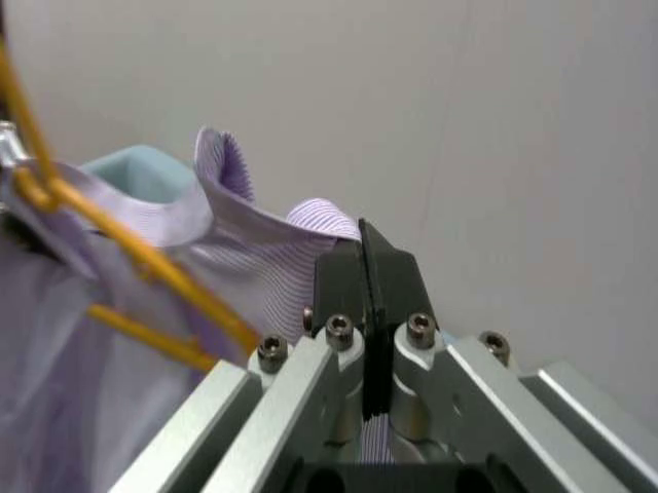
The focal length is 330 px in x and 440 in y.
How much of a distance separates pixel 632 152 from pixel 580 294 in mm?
178

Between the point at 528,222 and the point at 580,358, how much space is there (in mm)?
191

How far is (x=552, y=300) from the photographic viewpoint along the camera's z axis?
1.916ft

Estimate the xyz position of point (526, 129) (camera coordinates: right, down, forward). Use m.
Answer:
(0.348, -0.154, 0.580)

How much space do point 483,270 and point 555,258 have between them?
11.9 centimetres

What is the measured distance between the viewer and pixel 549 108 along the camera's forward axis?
0.557m

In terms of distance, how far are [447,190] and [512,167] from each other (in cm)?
12.0

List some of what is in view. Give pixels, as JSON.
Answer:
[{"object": "hanger", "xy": [144, 263]}]

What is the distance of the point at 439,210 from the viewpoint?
693 mm

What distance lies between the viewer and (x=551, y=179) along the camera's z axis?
0.568m

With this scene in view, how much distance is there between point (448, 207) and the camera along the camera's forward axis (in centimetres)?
68.2

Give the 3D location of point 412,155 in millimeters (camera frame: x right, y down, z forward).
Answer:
(179, -144, 700)

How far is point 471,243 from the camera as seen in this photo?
0.661m

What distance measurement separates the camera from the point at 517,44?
1.874 ft

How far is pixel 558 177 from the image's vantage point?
22.08 inches
